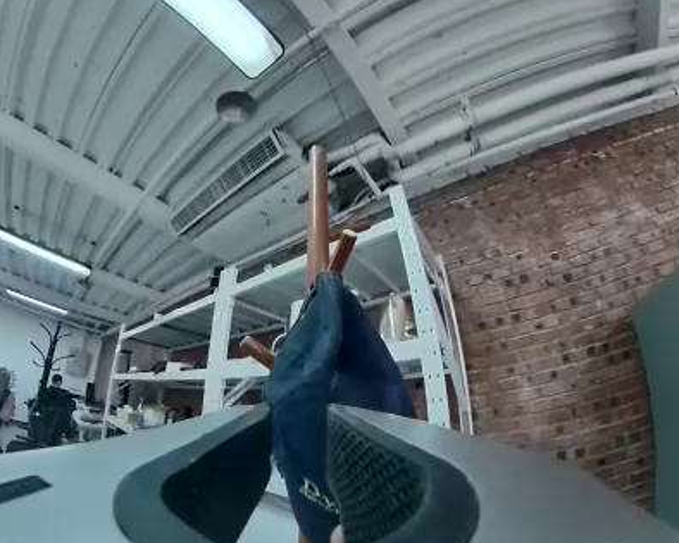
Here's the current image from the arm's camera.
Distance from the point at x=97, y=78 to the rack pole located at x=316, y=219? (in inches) 72 inches
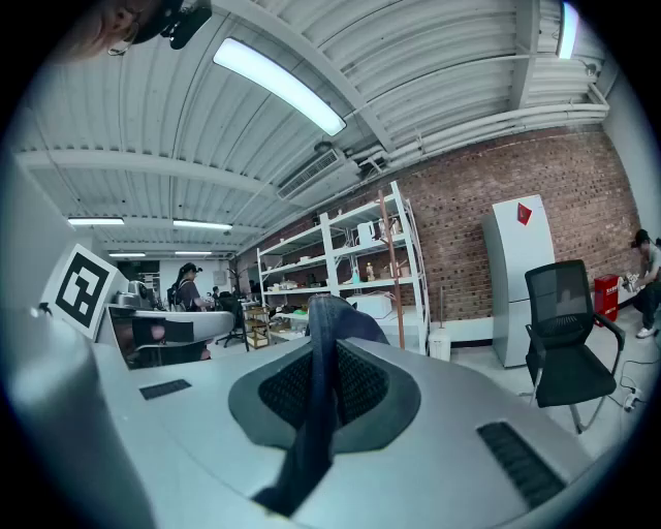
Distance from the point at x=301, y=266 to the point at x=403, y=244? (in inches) 62 inches
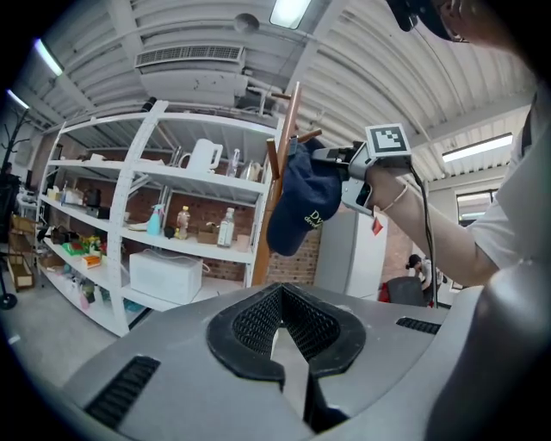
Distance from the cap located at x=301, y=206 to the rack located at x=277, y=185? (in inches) 4 inches
